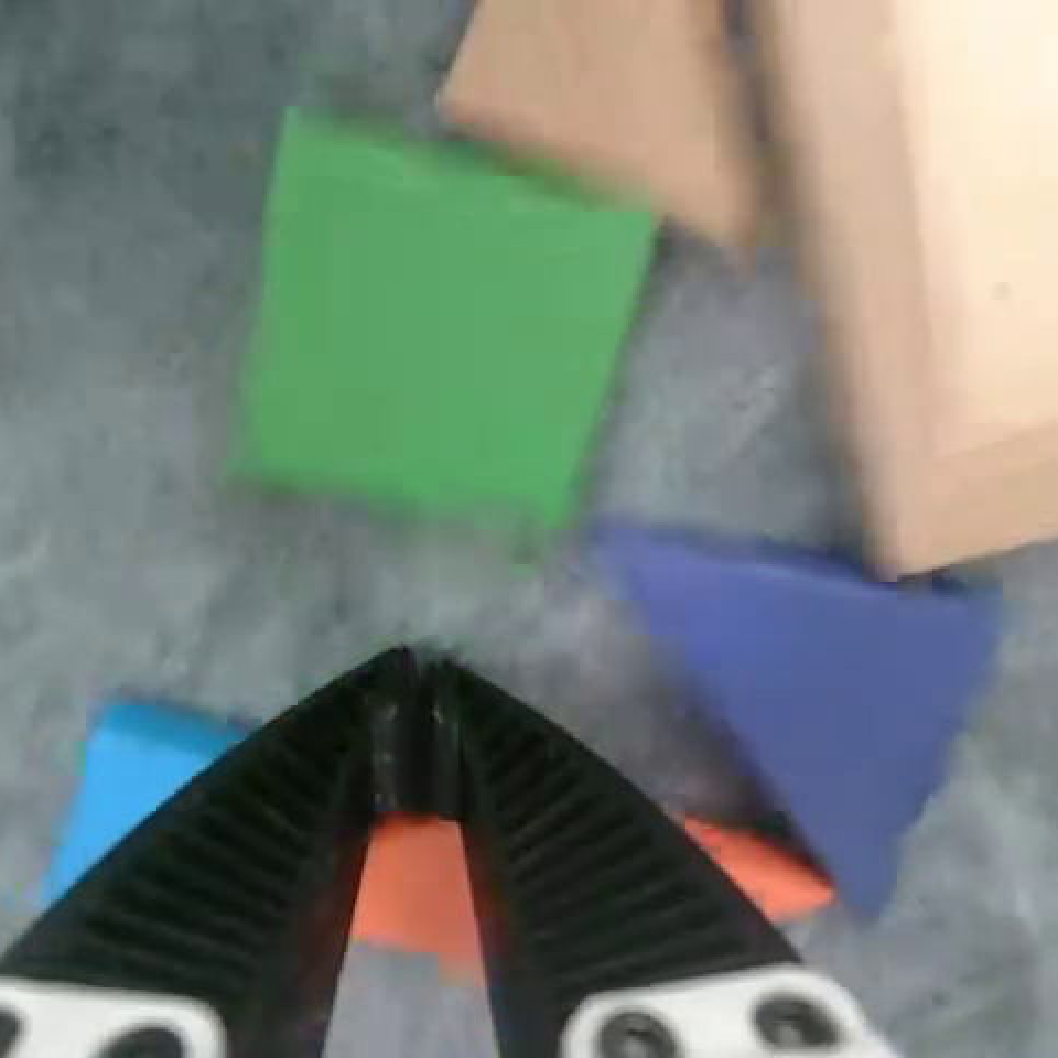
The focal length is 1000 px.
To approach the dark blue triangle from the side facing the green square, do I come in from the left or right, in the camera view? left
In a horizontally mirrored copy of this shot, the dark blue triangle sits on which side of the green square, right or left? left
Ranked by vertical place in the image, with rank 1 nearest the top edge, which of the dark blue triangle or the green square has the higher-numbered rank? the dark blue triangle
